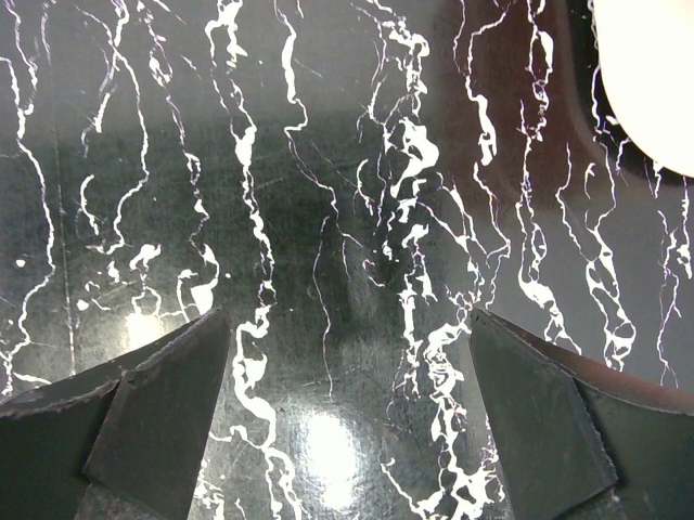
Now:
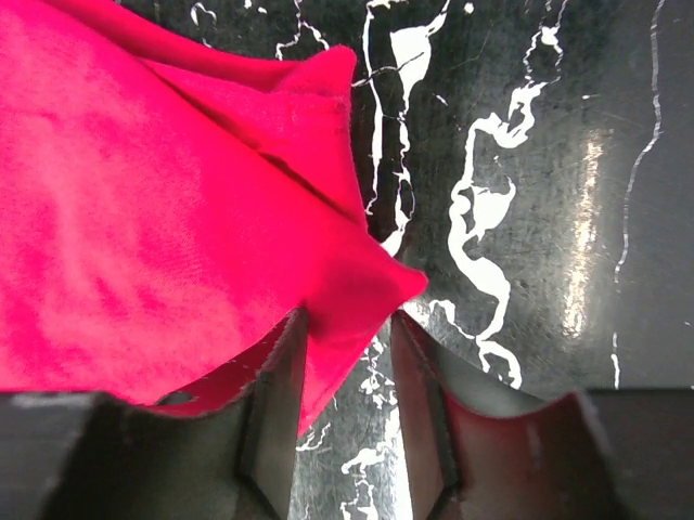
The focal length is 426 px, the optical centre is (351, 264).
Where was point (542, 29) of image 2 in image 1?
[264, 282]
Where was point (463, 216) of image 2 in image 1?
[242, 375]
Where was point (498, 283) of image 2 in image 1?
[268, 411]
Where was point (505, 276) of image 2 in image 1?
[271, 406]
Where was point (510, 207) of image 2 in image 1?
[265, 367]
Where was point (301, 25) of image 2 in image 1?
[145, 288]
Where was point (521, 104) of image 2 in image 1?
[260, 316]
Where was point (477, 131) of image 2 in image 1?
[242, 331]
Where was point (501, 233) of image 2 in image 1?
[264, 382]
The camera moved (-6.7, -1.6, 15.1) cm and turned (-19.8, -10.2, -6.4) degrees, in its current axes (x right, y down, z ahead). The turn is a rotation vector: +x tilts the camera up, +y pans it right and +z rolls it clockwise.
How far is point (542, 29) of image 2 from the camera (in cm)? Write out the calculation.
Match in image 1: (264, 282)
Lens distortion: small
Without the rotation = (264, 282) rotated by (19.8, 10.2, 6.4) degrees = (346, 126)
Shift in x = 346 - 542 = -196 px
Pixels from centre = 346 - 351 = -5 px
Depth = (focal length × move right - pixels from centre × move ahead) / shift = (426 × (-6.7) - (-5) × 15.1) / (-196) = (-2854.2 - (-75.5)) / (-196) = -2778.7 / (-196) = 14.2 cm
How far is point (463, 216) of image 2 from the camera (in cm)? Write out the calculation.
Match in image 1: (242, 375)
Lens distortion: small
Without the rotation = (242, 375) rotated by (19.8, 10.2, 6.4) degrees = (319, 216)
Shift in x = 319 - 463 = -144 px
Pixels from centre = 319 - 351 = -32 px
Depth = (focal length × move right - pixels from centre × move ahead) / shift = (426 × (-6.7) - (-32) × 15.1) / (-144) = (-2854.2 - (-483.2)) / (-144) = -2371 / (-144) = 16.5 cm
